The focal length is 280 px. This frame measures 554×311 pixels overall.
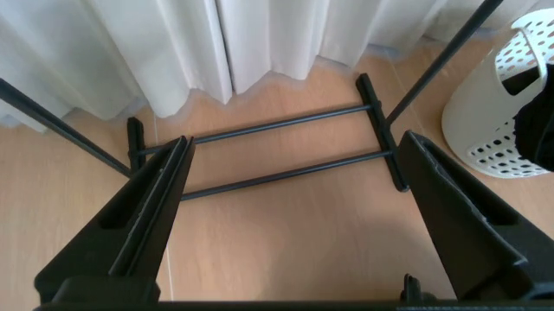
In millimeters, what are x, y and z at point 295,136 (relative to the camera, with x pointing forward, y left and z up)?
(893, -68, 52)

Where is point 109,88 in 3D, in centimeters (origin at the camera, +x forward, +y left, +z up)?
(79.4, 46.0, 18.1)

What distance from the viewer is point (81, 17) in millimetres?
591

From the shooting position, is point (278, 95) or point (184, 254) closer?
point (184, 254)

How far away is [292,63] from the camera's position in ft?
2.868

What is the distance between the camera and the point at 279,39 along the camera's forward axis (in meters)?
0.802

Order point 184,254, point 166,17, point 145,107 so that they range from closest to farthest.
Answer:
1. point 166,17
2. point 184,254
3. point 145,107

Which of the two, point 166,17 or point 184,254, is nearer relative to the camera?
point 166,17

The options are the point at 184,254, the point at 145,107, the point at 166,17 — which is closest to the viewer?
the point at 166,17

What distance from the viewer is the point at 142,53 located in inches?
26.36

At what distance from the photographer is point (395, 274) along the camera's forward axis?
0.742 meters

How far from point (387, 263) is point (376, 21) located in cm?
67.5

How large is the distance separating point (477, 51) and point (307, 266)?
98.9 cm

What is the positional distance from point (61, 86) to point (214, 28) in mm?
474

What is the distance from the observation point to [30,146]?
878mm

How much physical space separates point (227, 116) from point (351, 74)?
0.448 metres

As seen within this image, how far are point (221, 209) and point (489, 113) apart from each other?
72.8cm

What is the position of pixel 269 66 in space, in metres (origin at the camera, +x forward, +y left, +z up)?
(0.919, 0.013, 0.282)

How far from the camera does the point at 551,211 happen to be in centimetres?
81.5

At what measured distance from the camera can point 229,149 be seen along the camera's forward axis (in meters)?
0.874

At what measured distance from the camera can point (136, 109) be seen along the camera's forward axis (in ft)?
2.991

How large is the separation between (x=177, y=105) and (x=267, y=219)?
449mm

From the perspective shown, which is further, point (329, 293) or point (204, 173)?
point (204, 173)
